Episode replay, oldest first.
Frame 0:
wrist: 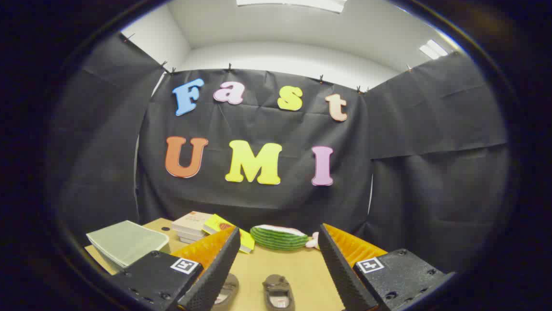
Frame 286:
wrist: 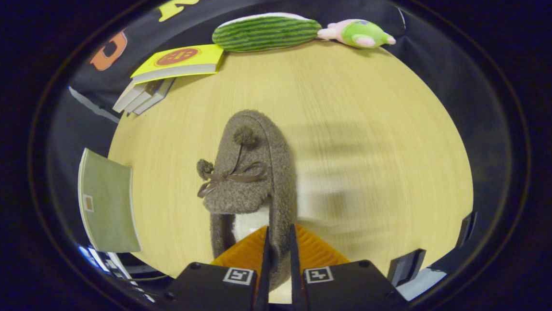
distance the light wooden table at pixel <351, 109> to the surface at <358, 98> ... 0.032 metres.
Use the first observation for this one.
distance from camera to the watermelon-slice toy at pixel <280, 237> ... 0.620 metres.
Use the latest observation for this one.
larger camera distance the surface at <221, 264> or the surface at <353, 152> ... The surface at <353, 152>.
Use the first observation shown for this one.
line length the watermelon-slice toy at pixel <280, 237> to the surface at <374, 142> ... 1.028 metres.
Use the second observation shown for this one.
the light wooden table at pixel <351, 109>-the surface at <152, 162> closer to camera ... The light wooden table at pixel <351, 109>.
